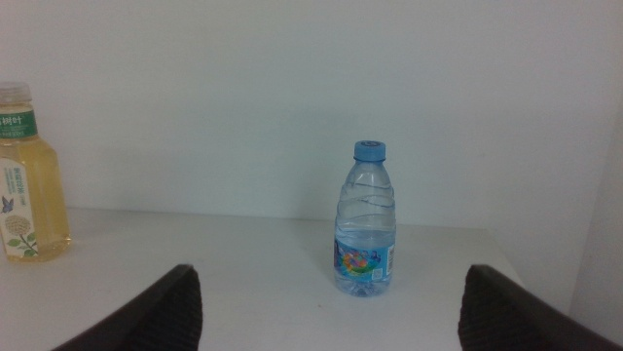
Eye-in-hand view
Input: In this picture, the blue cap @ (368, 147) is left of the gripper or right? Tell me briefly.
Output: It's right for the blue cap @ (368, 147).
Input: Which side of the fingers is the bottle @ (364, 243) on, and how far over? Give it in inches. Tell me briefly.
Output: I'd say 1.9in right.
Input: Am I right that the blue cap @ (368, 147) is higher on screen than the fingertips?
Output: Yes.
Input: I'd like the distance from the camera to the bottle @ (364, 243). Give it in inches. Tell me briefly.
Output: Close to 18.1in.
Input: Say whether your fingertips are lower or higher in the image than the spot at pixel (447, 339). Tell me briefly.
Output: In the image, the fingertips appear higher than the spot at pixel (447, 339).
